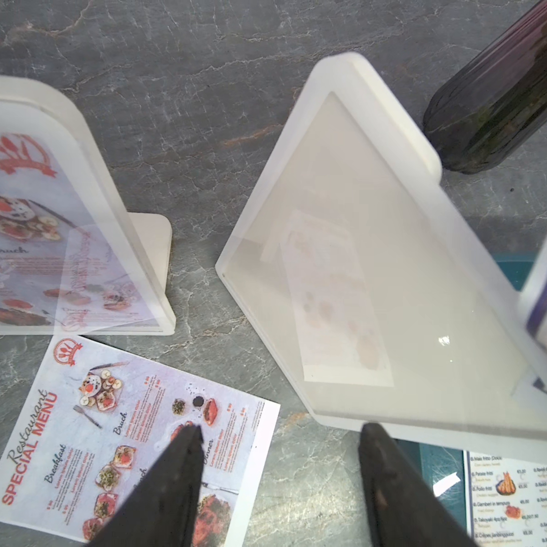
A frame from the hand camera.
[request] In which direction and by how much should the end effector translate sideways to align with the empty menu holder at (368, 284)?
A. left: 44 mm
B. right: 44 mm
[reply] B. right: 44 mm
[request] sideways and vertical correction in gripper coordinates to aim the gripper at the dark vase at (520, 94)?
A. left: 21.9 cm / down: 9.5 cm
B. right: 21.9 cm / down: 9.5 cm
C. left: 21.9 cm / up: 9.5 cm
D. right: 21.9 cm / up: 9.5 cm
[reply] D. right: 21.9 cm / up: 9.5 cm
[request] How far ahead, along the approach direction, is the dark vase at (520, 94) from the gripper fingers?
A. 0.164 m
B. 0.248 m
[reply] B. 0.248 m
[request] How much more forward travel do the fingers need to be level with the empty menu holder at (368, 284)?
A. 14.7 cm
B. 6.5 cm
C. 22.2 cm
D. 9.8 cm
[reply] B. 6.5 cm
